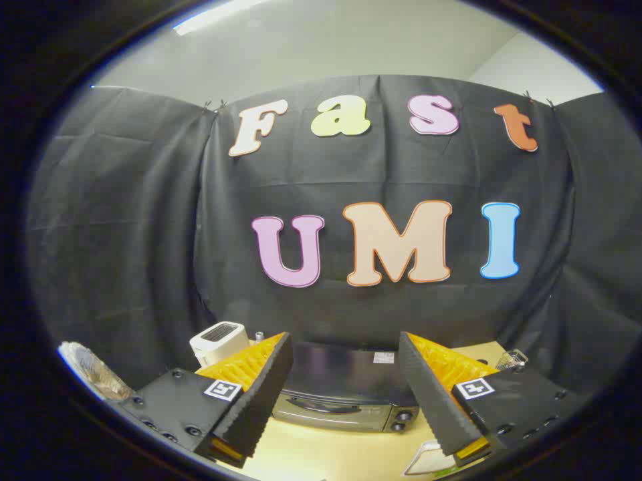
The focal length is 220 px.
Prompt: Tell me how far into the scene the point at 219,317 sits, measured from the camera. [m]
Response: Maybe 0.933 m.

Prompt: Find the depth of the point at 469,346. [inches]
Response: The point at 469,346 sits about 25.0 in away.

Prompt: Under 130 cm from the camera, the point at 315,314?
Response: Yep.

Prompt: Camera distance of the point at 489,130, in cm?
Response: The camera is 57.6 cm from the point at 489,130.

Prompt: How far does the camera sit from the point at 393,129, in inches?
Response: 27.4 in from the camera.

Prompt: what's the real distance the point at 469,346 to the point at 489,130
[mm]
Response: Looks like 1031 mm.

